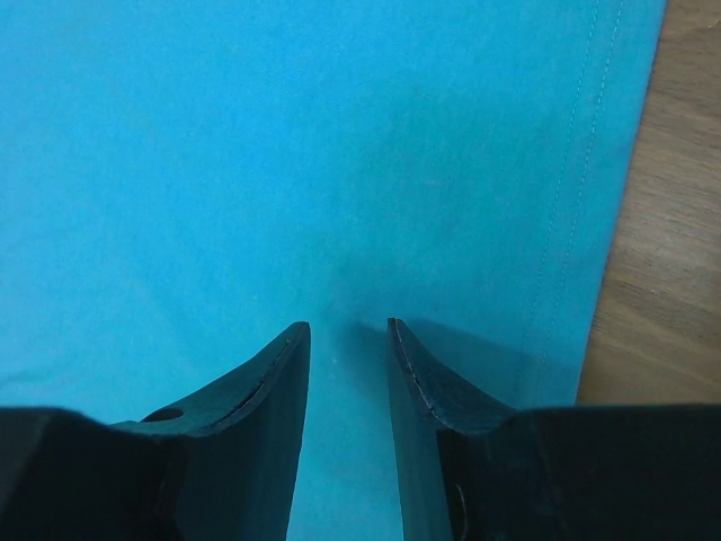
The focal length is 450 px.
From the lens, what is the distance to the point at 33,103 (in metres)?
0.225

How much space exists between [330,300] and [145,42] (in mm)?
140

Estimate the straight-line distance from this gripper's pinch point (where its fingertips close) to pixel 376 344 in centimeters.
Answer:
2.1

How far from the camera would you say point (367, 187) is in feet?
0.524

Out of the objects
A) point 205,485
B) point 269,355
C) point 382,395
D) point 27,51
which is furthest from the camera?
point 27,51

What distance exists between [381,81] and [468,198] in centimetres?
5.1

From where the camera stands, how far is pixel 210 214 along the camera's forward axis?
0.189 metres

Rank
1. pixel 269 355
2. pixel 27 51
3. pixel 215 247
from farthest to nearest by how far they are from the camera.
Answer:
pixel 27 51 → pixel 215 247 → pixel 269 355

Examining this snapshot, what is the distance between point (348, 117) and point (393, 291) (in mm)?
64

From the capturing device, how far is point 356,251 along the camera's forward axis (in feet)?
0.539

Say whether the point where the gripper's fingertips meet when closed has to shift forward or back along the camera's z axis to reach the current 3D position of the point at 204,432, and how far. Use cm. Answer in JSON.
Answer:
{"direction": "back", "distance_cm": 9.1}

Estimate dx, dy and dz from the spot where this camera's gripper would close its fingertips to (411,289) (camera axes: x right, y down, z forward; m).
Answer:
(0.022, -0.014, 0.008)

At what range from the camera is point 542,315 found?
14.1 centimetres

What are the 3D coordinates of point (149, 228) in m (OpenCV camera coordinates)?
(-0.098, -0.021, 0.204)

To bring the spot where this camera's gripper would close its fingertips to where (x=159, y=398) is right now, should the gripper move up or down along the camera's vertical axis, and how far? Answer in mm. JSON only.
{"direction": "down", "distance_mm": 41}

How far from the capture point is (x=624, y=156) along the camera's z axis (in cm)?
12.7

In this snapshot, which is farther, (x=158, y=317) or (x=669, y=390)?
(x=158, y=317)

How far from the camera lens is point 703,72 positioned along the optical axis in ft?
0.389

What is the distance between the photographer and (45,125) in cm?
22.4

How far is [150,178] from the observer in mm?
200

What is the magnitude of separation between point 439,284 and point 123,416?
0.592 ft

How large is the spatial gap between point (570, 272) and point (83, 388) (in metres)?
0.244

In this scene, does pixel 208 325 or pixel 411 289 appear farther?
pixel 208 325

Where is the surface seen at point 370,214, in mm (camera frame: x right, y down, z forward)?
(3, -21, 160)

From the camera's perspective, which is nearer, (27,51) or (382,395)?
(382,395)

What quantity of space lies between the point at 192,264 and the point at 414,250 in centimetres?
10.2

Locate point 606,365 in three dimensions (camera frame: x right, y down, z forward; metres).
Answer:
(0.075, 0.028, 0.136)
